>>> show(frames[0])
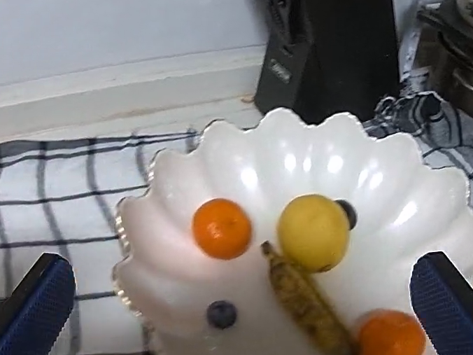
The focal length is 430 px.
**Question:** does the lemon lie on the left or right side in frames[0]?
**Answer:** right

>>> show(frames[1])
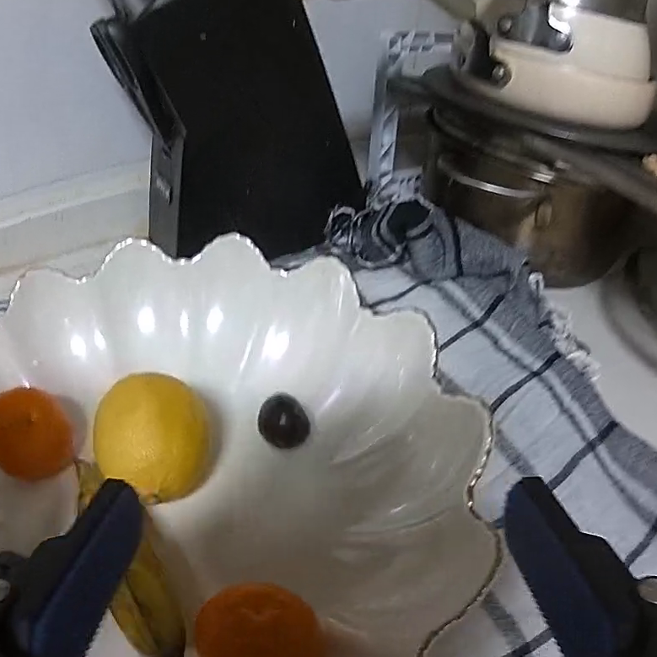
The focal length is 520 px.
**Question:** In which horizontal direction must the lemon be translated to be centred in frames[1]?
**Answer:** right

